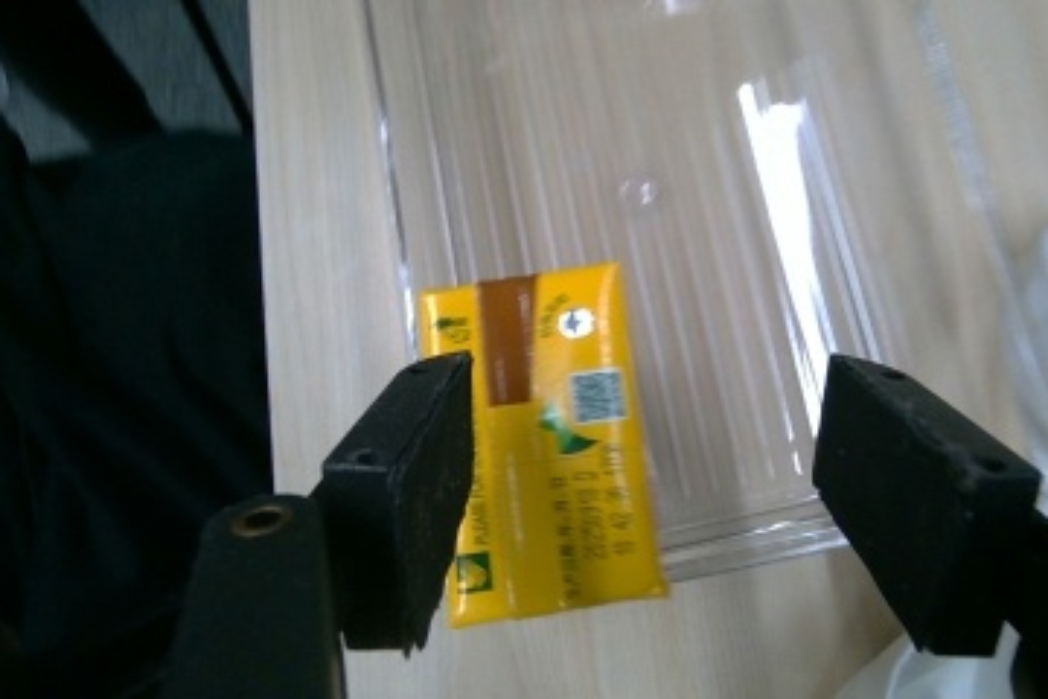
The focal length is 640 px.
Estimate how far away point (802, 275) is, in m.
0.239
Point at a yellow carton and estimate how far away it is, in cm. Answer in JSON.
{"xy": [557, 540], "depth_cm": 12.0}
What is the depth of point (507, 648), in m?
0.213
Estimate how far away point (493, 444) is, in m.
0.123
